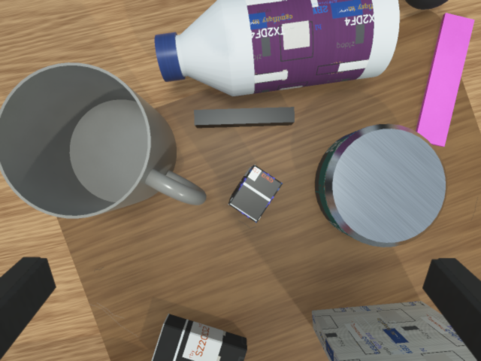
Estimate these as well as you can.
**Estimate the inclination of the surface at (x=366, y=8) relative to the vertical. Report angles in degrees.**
89

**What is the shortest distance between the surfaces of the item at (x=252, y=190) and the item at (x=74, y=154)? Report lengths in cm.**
1.5

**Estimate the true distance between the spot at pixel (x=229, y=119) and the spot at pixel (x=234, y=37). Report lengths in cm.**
6.1

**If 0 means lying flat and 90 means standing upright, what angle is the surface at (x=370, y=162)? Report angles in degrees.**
0

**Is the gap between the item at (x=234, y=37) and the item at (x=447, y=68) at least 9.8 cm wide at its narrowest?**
no

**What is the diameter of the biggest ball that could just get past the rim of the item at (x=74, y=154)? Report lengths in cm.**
8.0

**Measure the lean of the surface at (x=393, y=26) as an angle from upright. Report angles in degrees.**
69

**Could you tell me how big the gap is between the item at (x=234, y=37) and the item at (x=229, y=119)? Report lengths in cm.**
0.9

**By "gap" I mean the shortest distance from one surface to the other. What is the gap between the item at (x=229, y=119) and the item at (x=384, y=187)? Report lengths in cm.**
3.3

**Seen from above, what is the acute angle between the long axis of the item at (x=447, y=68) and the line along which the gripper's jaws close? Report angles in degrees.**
77

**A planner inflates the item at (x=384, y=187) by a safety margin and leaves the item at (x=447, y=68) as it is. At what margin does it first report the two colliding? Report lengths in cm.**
0.9

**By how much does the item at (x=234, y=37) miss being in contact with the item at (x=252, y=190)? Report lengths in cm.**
5.0

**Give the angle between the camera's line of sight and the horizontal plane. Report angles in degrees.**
89

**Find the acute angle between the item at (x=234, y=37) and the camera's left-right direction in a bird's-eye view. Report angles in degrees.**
8

